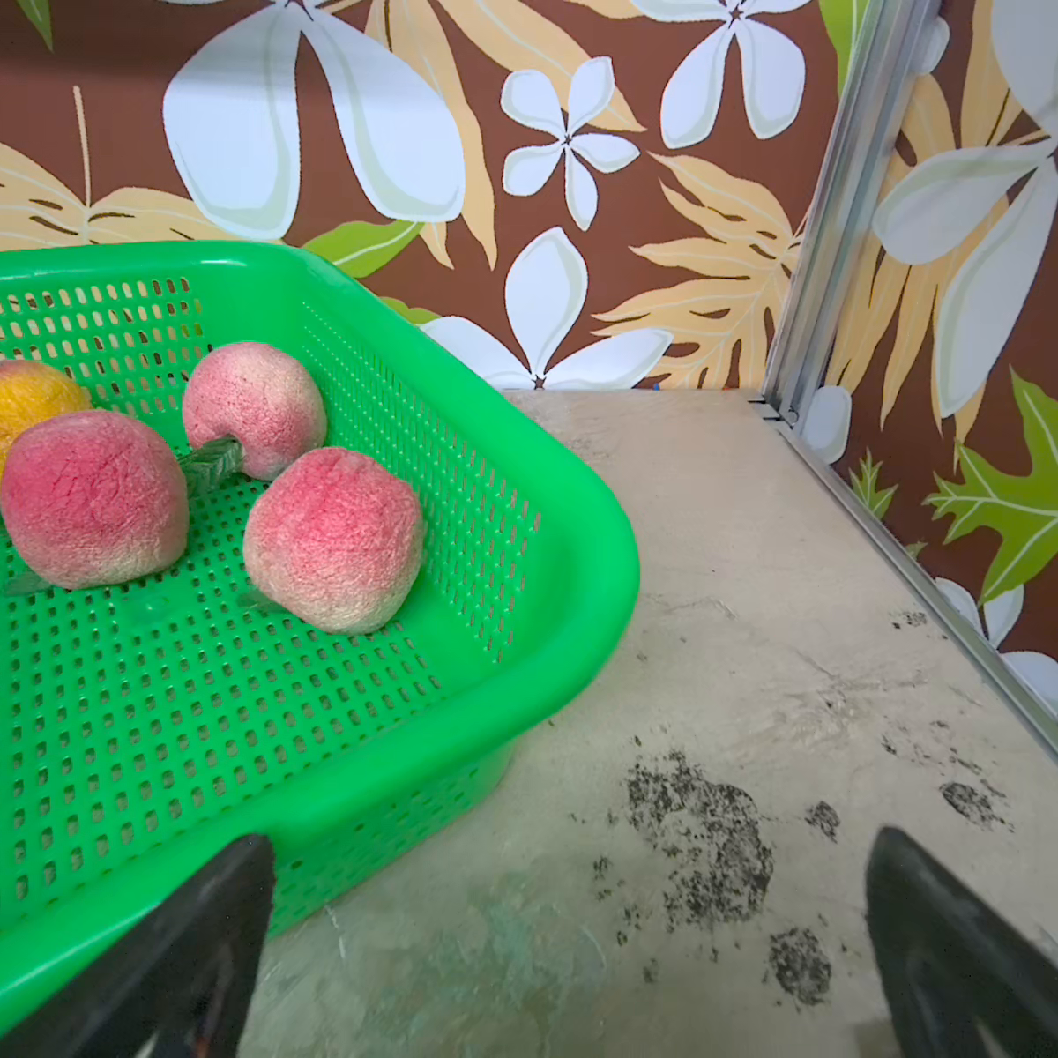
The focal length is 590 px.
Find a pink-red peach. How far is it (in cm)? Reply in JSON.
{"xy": [249, 398], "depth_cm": 30.4}
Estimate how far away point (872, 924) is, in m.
0.094
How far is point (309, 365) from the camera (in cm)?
36.7
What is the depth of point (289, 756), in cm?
21.5
